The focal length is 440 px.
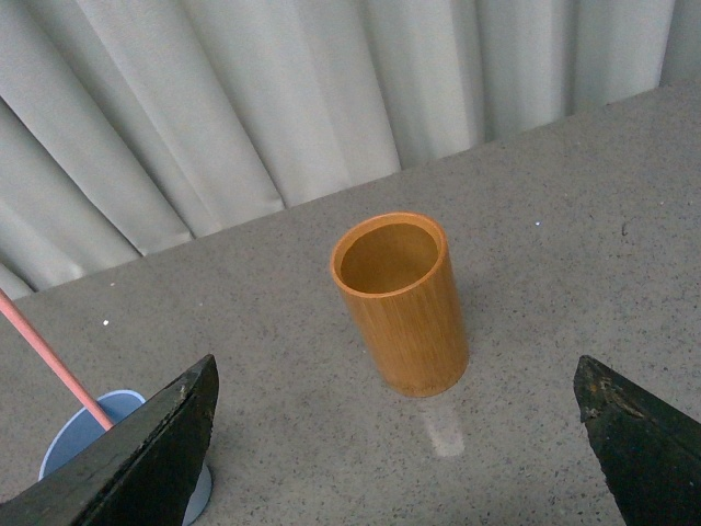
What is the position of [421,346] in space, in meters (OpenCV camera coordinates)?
(0.051, 0.057, 0.314)

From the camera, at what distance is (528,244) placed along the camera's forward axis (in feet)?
1.429

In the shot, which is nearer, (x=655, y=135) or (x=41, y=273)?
(x=655, y=135)

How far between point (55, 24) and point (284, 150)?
269 millimetres

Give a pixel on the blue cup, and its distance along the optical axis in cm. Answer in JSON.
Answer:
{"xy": [75, 441], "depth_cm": 30.2}

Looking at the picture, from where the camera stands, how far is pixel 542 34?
19.98 inches

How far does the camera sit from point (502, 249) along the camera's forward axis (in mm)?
442

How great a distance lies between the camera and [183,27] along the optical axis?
0.446 m

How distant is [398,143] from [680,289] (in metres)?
0.371

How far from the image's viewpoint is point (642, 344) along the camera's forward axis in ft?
1.095

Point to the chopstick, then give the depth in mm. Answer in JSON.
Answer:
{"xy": [48, 355], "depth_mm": 292}

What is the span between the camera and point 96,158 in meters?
0.513

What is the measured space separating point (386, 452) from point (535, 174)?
0.358 m

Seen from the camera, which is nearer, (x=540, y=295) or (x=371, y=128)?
(x=540, y=295)

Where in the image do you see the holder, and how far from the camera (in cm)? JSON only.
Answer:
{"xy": [401, 307], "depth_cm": 28.3}

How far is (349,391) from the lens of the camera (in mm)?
380

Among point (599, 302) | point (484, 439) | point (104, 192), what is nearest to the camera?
point (484, 439)

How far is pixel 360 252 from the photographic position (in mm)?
325

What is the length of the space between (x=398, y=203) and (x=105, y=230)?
0.407m

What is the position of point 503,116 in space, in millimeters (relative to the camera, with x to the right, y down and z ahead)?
(213, -212, 606)
